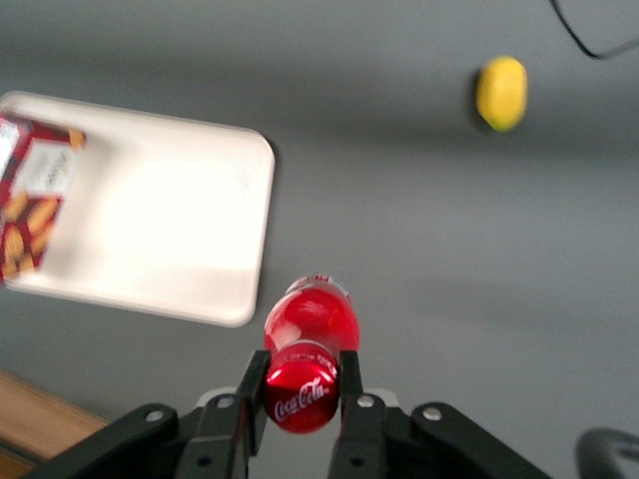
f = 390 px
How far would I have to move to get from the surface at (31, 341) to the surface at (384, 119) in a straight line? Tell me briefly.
Straight-line distance, the surface at (31, 341) to the surface at (384, 119): 0.583 meters.
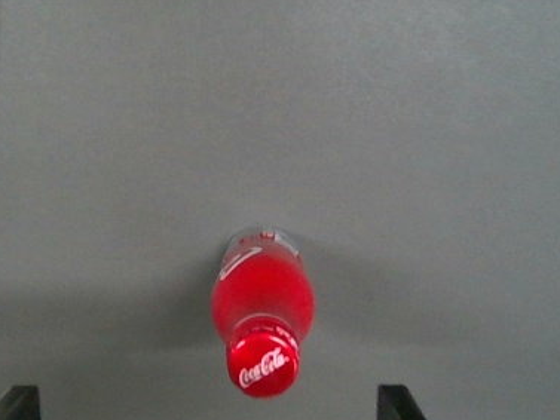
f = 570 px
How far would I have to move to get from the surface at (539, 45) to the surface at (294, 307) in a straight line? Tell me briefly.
Straight-line distance, the surface at (539, 45) to the surface at (294, 307): 0.253 meters.
